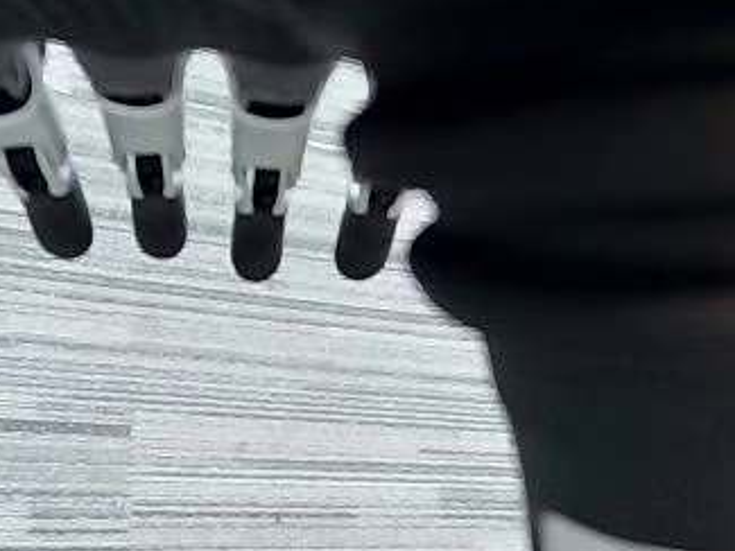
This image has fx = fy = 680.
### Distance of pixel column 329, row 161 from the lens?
~75.8 centimetres

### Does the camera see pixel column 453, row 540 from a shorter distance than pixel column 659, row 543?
No

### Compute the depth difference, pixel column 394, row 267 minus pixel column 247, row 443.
~14.5 centimetres

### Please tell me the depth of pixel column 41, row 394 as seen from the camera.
~53.6 centimetres

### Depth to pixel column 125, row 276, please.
~60.7 centimetres

